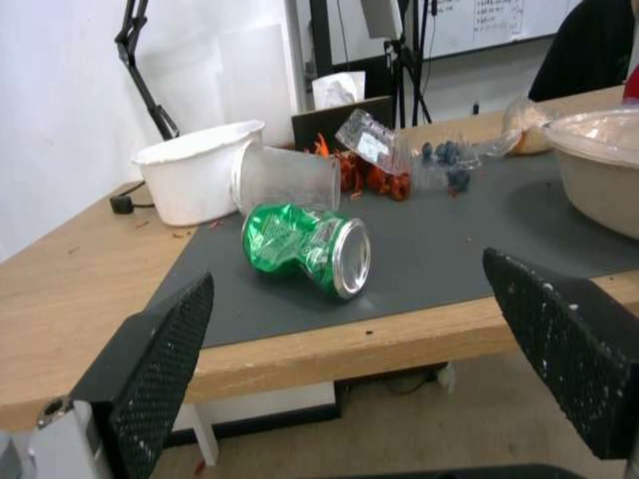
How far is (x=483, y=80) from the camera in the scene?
8.785 ft

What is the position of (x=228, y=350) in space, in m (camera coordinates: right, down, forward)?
(-0.077, 0.069, 0.273)

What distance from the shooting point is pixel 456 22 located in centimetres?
234.3

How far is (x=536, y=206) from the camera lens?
38.5 centimetres

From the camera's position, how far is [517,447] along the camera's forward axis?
3.285ft

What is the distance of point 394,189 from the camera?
0.466 m

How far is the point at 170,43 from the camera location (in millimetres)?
775

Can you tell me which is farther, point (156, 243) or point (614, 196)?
point (156, 243)

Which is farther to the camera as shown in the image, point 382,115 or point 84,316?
point 382,115

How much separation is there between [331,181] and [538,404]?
1.094 metres

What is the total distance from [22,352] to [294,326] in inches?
11.12

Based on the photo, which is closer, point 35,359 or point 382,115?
point 35,359

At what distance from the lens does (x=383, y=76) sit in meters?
2.458

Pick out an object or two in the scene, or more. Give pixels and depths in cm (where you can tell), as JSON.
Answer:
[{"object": "clear cup", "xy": [285, 179]}, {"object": "dented green can", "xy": [307, 248], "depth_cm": 29.7}]

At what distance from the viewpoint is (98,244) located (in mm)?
533

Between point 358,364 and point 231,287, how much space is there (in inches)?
6.36

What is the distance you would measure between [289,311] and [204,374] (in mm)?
84

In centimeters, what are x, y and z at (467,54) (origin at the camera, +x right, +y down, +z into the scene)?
(119.6, -113.8, 259.9)
